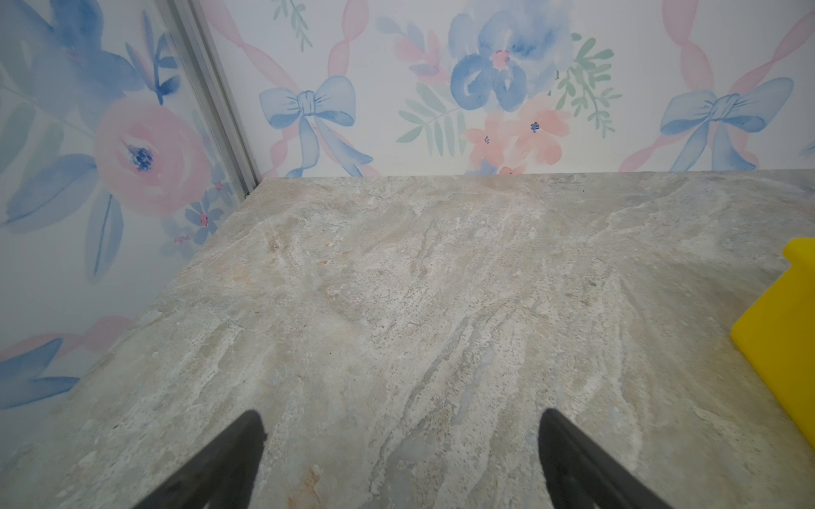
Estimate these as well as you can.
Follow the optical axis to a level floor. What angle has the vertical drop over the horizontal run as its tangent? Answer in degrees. 39°
